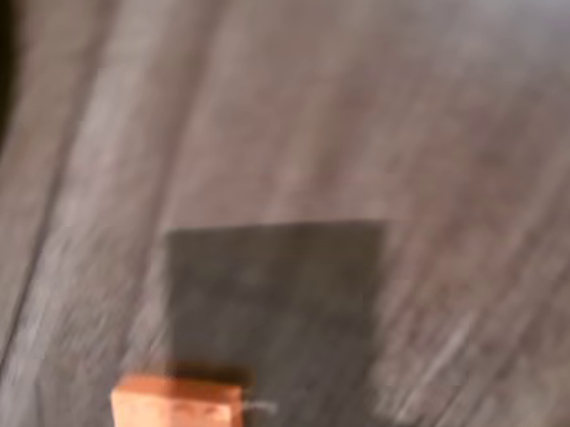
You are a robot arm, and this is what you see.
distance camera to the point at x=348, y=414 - 5.9 in
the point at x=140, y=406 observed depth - 5.9 in
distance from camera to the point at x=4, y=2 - 6.0 in
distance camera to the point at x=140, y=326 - 6.3 in
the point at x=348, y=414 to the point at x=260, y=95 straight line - 3.3 in
